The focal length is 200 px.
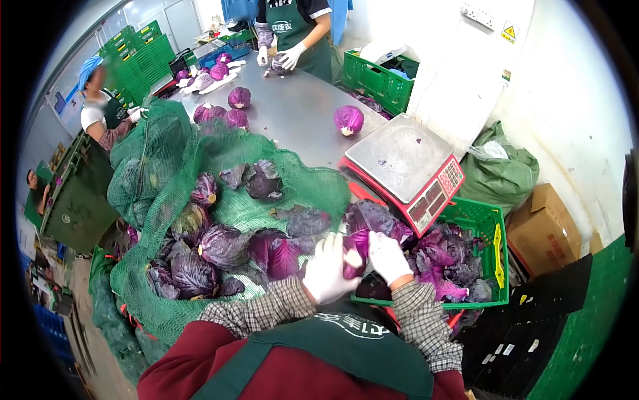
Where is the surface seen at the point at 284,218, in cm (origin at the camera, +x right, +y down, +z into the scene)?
(-11.8, 4.6, 55.6)

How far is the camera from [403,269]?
0.373 meters

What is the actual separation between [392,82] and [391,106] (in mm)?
178

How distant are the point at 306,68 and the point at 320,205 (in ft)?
3.251

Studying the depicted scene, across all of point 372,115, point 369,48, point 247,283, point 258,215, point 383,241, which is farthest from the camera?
point 369,48

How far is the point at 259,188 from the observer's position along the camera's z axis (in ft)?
1.718

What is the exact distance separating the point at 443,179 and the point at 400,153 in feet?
0.529

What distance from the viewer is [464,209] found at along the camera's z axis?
0.709 meters

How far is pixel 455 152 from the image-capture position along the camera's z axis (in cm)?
109.7

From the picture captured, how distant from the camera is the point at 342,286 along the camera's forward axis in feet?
1.207

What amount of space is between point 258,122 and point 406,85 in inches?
36.16

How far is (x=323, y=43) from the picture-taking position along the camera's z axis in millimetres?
996

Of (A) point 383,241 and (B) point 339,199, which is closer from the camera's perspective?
(A) point 383,241

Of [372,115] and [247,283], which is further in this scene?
[372,115]

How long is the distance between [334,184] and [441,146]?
0.367 meters

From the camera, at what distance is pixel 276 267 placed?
19.54 inches

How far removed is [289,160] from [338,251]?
11.43 inches

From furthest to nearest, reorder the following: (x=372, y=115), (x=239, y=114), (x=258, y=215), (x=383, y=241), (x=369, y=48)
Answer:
(x=369, y=48)
(x=372, y=115)
(x=239, y=114)
(x=258, y=215)
(x=383, y=241)

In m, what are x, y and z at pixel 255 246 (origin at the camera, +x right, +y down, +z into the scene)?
(-0.185, 0.117, 0.501)

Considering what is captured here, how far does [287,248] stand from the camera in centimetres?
51.8

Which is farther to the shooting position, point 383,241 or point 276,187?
point 276,187

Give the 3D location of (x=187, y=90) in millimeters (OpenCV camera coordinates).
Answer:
(-882, -700, 916)

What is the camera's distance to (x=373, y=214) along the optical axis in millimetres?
543
